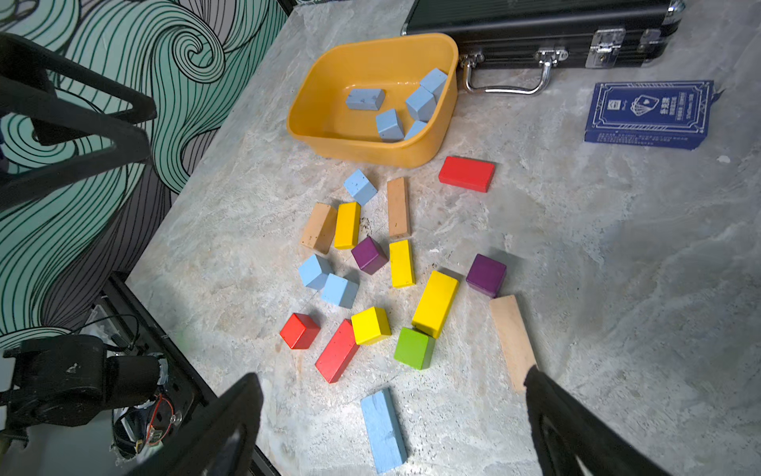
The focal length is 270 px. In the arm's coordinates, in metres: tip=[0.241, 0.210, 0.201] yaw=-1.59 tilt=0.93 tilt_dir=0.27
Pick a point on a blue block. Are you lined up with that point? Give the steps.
Blue block: pixel (387, 443)
Where the gripper would land, going straight down: (460, 372)
Gap right in the picture ≈ -0.073 m
Gap up in the picture ≈ -0.058 m
Picture right, in the arm's axes = (cos(yaw), sin(yaw)) = (cos(-1.59), sin(-1.59)) = (-0.019, -1.000)
Picture up, in the arm's axes = (-sin(yaw), cos(yaw)) = (1.000, -0.019)
Move = gap right × picture right + gap up × picture up = -0.073 × (-0.019, -1.000) + (-0.058) × (1.000, -0.019) = (-0.057, 0.074) m
New position = tip + move = (0.241, 0.210) + (-0.057, 0.074) = (0.184, 0.284) m
Length of the move = √((-0.057)² + 0.074²) = 0.093 m
Lined up (within 0.02 m)? 0.093 ≥ 0.02, so no
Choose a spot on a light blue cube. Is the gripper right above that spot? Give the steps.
Light blue cube: pixel (360, 189)
Where the gripper would land, going straight down: (460, 372)
Gap right in the picture ≈ -0.104 m
Gap up in the picture ≈ 0.203 m
Picture right, in the arm's axes = (cos(yaw), sin(yaw)) = (cos(-1.59), sin(-1.59)) = (-0.019, -1.000)
Picture up, in the arm's axes = (-sin(yaw), cos(yaw)) = (1.000, -0.019)
Move = gap right × picture right + gap up × picture up = -0.104 × (-0.019, -1.000) + 0.203 × (1.000, -0.019) = (0.205, 0.100) m
New position = tip + move = (0.241, 0.210) + (0.205, 0.100) = (0.446, 0.310) m
Length of the move = √(0.205² + 0.100²) = 0.228 m
Lined up (within 0.02 m)? 0.228 ≥ 0.02, so no
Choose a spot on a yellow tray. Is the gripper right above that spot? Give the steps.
Yellow tray: pixel (389, 65)
Where the gripper would land, going straight down: (460, 372)
Gap right in the picture ≈ -0.060 m
Gap up in the picture ≈ 0.391 m
Picture right, in the arm's axes = (cos(yaw), sin(yaw)) = (cos(-1.59), sin(-1.59)) = (-0.019, -1.000)
Picture up, in the arm's axes = (-sin(yaw), cos(yaw)) = (1.000, -0.019)
Move = gap right × picture right + gap up × picture up = -0.060 × (-0.019, -1.000) + 0.391 × (1.000, -0.019) = (0.392, 0.053) m
New position = tip + move = (0.241, 0.210) + (0.392, 0.053) = (0.633, 0.263) m
Length of the move = √(0.392² + 0.053²) = 0.396 m
Lined up (within 0.02 m)? 0.396 ≥ 0.02, so no
